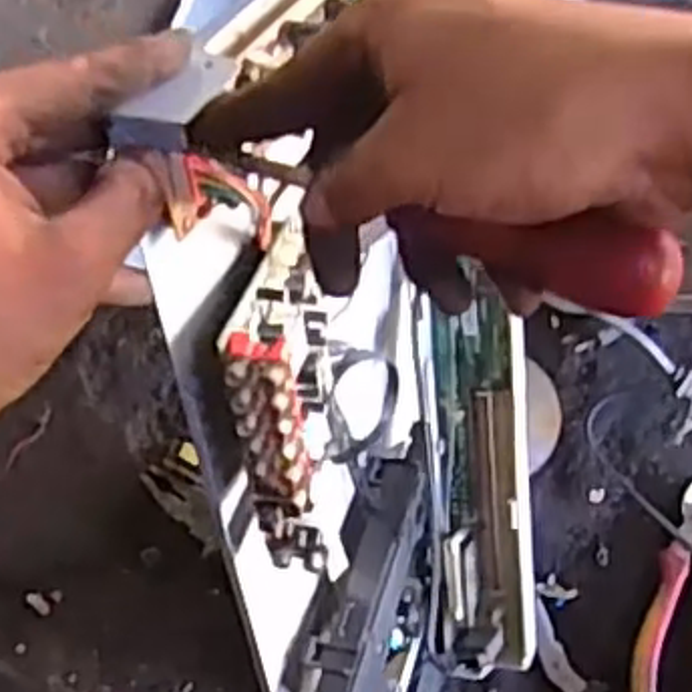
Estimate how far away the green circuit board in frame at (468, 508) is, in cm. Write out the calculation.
Edges: (479, 288), (506, 671)
Real size ≈ 23.5 cm
Size in pixels = √((506 − 479)² + (671 − 288)²) = 384 px
Focal length ≈ 1130 px
Distance = focal length × real size / size in pixels = 1130 × 23.5 / 384 = 69.2 cm
